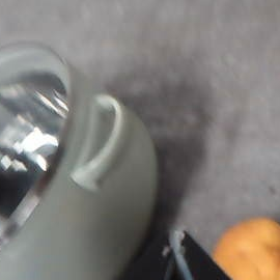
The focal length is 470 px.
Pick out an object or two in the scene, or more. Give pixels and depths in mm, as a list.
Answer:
- potato (261,265): 297 mm
- pot (33,207): 327 mm

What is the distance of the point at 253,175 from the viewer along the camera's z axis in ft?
1.30

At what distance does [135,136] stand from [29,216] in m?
0.13

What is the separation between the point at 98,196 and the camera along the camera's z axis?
358 mm

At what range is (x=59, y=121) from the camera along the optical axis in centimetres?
47.3

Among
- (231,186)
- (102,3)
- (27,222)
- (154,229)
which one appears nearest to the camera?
(27,222)

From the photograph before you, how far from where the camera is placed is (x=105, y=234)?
369mm

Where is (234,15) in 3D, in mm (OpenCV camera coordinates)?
(104, -136, 512)

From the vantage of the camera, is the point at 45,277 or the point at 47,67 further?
the point at 47,67

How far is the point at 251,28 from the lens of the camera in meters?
0.49

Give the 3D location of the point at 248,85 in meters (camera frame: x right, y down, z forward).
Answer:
(0.105, -0.053, 0.450)

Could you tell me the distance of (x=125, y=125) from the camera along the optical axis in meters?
0.34

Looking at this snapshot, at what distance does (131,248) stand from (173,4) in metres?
0.33

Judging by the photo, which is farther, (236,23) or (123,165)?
(236,23)

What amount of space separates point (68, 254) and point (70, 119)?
0.10 m

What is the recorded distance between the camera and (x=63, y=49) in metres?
0.70

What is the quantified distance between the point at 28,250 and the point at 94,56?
1.180ft

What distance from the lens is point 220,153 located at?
1.407 feet
